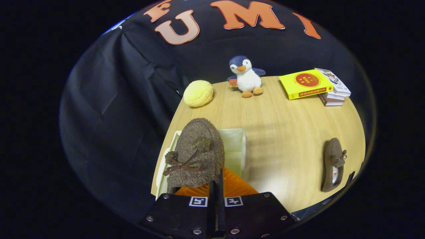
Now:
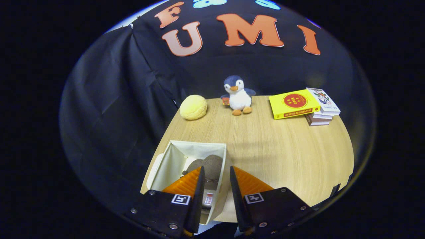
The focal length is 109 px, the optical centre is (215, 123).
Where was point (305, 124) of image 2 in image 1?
[320, 104]
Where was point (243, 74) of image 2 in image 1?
[248, 55]
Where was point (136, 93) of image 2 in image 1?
[135, 88]
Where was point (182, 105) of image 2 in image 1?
[185, 92]
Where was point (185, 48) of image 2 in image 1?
[181, 36]
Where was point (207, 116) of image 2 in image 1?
[214, 101]
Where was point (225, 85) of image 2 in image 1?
[231, 65]
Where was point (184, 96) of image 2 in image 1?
[187, 83]
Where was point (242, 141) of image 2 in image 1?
[257, 124]
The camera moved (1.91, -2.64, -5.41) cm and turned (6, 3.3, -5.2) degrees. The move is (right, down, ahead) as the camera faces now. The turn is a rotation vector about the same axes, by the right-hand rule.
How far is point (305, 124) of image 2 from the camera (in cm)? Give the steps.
In image 1: (320, 104)
Lens distortion: too large to triangulate
Depth by eye ≈ 40.0 cm
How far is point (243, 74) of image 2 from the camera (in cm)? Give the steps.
In image 1: (248, 55)
Lens distortion: too large to triangulate
Depth by eye ≈ 65.2 cm
